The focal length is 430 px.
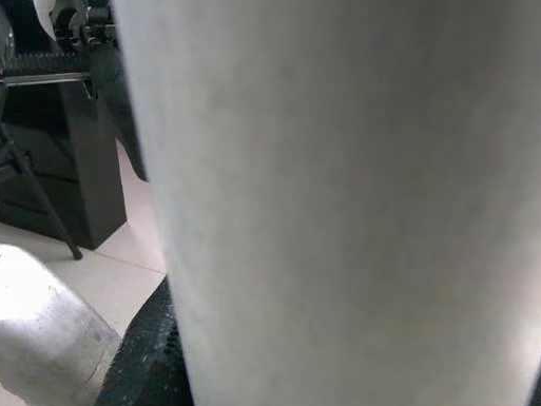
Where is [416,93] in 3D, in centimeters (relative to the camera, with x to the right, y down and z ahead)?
(1.5, -1.1, 4.2)

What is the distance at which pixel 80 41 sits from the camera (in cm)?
19.5

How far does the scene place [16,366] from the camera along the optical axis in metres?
0.32

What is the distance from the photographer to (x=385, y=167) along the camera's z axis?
4.5cm

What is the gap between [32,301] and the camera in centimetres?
31.9

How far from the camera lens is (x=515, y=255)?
50mm

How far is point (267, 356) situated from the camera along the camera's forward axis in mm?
58

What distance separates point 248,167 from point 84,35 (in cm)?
18.0

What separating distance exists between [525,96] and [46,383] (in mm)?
376

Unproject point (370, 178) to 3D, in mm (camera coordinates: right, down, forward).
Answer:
(11, -3, 45)

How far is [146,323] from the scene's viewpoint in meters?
0.07

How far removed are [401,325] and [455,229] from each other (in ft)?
0.05

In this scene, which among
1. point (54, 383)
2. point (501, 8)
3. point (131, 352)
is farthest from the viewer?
point (54, 383)

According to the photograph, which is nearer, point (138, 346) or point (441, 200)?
point (441, 200)

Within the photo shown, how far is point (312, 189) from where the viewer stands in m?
0.05

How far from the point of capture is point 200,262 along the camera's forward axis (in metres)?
0.06

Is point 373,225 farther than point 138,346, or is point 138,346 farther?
point 138,346

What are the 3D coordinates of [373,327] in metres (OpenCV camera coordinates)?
(0.013, 0.015, 0.053)

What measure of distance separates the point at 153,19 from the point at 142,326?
0.05 m

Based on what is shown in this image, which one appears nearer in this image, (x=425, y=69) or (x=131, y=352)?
(x=425, y=69)

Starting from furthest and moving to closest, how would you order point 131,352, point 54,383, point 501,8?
point 54,383, point 131,352, point 501,8

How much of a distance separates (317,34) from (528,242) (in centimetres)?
3.4

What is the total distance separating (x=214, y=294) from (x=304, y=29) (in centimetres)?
3.5
